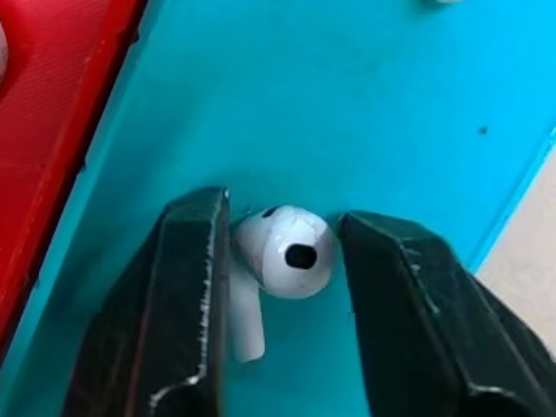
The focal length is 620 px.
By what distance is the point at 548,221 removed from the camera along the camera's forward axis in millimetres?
117

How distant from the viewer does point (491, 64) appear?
4.00 inches

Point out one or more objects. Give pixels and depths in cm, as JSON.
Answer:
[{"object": "tray", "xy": [377, 95], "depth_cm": 10.0}]

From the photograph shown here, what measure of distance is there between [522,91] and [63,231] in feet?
0.252

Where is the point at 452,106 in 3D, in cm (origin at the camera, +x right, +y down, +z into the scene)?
(2.9, -1.7, 10.3)

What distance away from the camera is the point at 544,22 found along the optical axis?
0.330ft

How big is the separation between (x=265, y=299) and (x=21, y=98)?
0.051 m

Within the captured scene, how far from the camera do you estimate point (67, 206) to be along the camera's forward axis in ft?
0.234

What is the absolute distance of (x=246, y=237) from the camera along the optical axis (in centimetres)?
9.7

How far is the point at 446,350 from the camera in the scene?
6.5cm

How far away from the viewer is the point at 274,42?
0.095 m

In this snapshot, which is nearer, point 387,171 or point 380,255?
point 380,255

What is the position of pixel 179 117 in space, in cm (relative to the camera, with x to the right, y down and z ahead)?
(-1.5, -1.4, 9.6)

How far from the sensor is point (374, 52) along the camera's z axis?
0.098 metres

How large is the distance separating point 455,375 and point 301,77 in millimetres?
53

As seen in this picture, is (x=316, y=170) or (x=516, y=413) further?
(x=316, y=170)

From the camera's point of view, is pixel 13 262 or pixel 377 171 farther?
pixel 377 171
